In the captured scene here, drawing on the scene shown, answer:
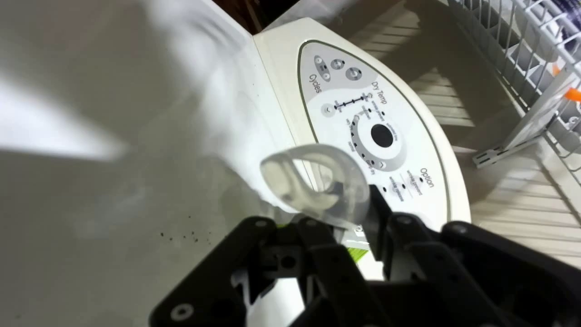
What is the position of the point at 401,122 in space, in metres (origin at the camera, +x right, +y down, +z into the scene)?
(0.145, -0.057, 0.443)

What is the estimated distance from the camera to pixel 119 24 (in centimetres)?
25.4

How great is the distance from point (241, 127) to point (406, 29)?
0.574 metres

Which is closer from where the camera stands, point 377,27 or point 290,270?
point 290,270

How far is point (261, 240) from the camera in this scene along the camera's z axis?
0.114 metres

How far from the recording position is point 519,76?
0.581m

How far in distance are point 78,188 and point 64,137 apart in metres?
0.029

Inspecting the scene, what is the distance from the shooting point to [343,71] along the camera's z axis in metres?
0.459

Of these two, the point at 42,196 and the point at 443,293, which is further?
the point at 42,196

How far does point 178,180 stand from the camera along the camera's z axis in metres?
0.223

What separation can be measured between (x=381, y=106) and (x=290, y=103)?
0.121m

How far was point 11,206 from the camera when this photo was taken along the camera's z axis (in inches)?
5.24

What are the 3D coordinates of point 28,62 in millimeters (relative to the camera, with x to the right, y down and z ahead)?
(-136, -53, 171)

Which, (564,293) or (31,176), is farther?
(31,176)

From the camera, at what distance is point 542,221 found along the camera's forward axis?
1.929ft

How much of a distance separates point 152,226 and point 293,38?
372 millimetres

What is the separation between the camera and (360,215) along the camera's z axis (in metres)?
0.152

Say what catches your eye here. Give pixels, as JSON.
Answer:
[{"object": "bristles", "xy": [357, 253]}, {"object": "clear handle", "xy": [337, 182]}]
